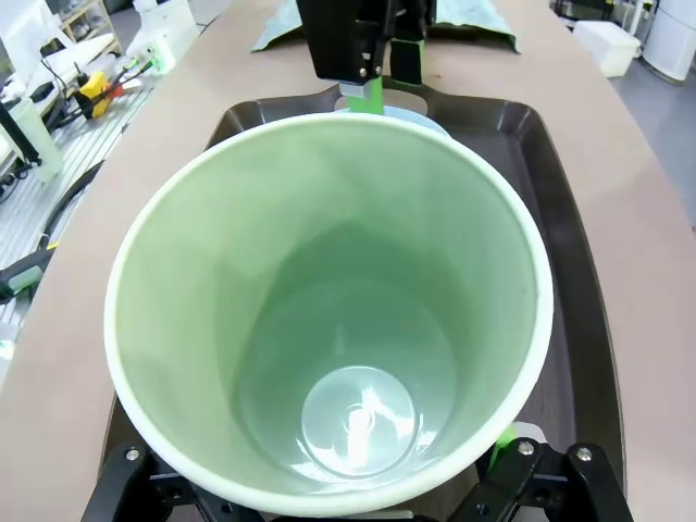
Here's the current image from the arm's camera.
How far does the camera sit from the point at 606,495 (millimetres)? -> 68
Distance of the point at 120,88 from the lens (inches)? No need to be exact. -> 27
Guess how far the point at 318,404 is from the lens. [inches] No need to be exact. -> 7
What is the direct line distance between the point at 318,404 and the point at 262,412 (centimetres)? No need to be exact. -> 4
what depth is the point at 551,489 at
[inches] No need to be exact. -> 3
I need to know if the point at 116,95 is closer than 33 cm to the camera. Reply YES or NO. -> NO
